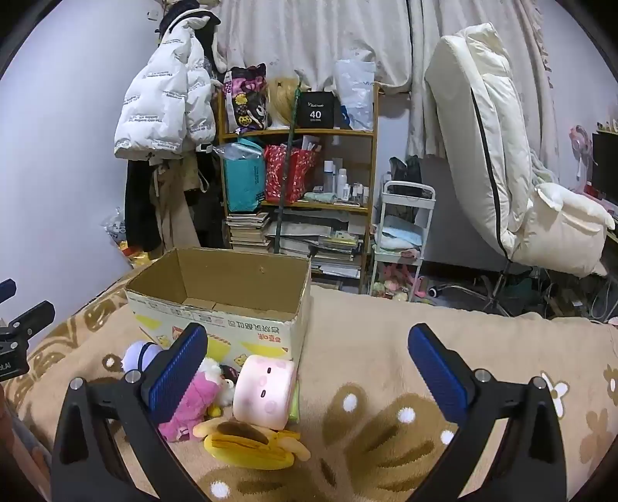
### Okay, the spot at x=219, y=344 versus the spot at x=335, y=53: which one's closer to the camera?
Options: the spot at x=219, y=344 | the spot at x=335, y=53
the spot at x=219, y=344

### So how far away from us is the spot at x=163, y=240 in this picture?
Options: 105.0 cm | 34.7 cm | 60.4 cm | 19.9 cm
105.0 cm

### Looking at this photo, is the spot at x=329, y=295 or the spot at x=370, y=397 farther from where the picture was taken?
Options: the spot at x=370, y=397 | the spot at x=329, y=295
the spot at x=329, y=295

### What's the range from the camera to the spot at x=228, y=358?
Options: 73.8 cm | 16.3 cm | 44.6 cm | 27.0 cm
27.0 cm

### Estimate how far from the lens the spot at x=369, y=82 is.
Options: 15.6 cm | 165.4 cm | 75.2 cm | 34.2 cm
75.2 cm

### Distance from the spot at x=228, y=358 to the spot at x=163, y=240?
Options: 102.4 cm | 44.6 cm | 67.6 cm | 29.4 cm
102.4 cm

